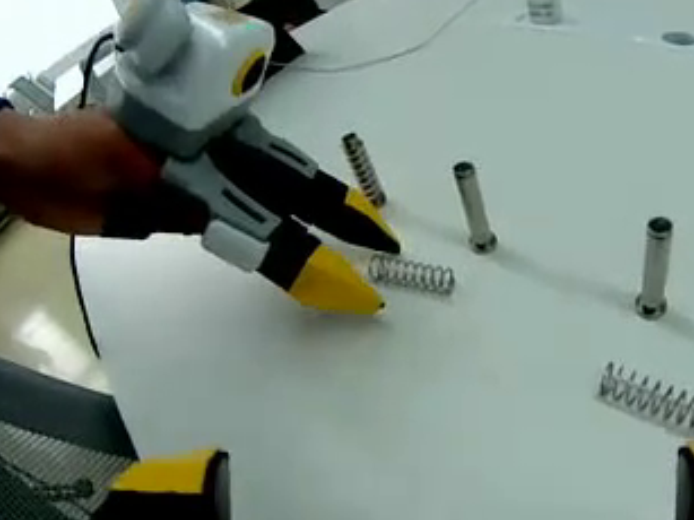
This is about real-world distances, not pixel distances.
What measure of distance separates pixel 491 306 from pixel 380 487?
11.0cm

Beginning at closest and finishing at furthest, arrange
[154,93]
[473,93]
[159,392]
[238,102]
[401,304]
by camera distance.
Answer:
[154,93]
[238,102]
[401,304]
[159,392]
[473,93]

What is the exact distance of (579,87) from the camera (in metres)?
0.360

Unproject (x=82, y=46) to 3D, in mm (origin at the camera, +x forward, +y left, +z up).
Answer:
(3489, 2487, 1794)

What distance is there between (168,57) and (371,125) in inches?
10.59

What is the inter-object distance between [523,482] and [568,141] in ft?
0.810

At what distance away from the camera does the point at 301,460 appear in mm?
221

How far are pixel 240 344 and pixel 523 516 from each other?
19.5cm

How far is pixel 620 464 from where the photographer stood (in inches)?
6.22

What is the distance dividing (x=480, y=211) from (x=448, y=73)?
268 mm

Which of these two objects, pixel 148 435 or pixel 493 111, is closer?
pixel 148 435

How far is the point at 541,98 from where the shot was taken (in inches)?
14.47

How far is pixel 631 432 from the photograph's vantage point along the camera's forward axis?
16.4 cm

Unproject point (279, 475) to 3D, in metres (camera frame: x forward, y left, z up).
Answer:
(0.220, 0.038, -0.107)

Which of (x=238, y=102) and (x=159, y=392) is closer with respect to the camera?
(x=238, y=102)

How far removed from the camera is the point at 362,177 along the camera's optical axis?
324mm

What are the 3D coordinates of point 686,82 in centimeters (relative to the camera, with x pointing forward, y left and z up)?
(31.2, -28.6, 15.4)

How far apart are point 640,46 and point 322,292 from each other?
40.7cm

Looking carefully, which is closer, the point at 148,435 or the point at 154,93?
the point at 154,93

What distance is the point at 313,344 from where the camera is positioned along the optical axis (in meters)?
0.272

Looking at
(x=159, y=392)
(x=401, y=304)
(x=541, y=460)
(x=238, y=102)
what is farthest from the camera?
(x=159, y=392)

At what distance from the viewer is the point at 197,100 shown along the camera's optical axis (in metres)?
0.201

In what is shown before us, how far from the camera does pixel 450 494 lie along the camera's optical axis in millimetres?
182
